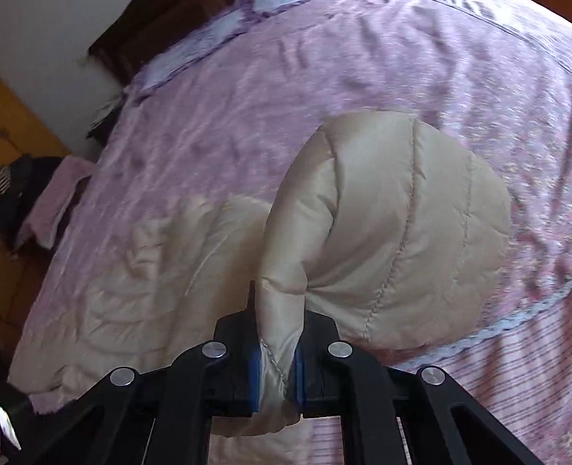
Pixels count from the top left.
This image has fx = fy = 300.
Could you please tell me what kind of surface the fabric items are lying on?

A patterned pinkish-purple bedspread

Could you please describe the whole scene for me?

A dark gripper is holding up part of a beige piece of cloth with visible seams. More beige fabric lies to the left on a pinkish-purple patterned cover. The background at the upper left is dim and blurry.

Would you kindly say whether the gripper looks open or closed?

Closed, or nearly so, pinching some fabric

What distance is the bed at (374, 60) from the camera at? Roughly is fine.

472 millimetres

